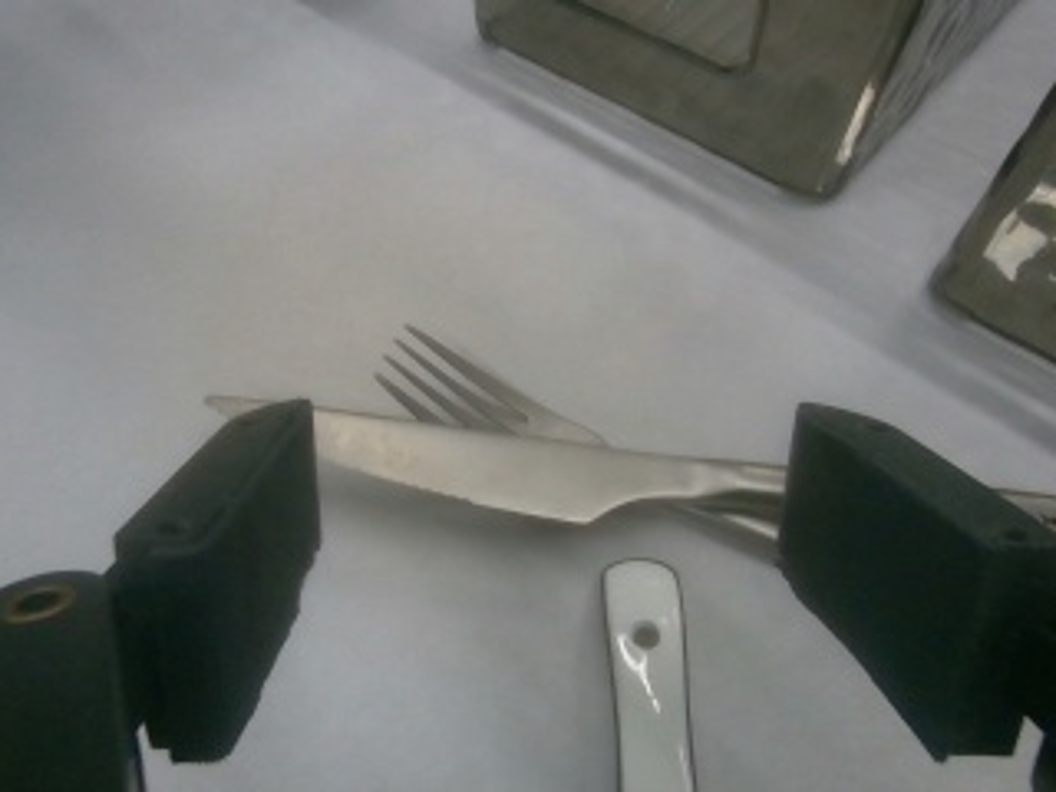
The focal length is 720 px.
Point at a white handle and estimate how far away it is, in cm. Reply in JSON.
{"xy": [645, 658], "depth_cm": 14.9}
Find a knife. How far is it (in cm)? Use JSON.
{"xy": [513, 473], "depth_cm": 16.7}
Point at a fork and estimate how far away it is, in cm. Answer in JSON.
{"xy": [463, 387], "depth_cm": 19.9}
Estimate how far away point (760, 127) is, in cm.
21.1
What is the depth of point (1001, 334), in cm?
19.0
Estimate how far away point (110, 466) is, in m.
0.195
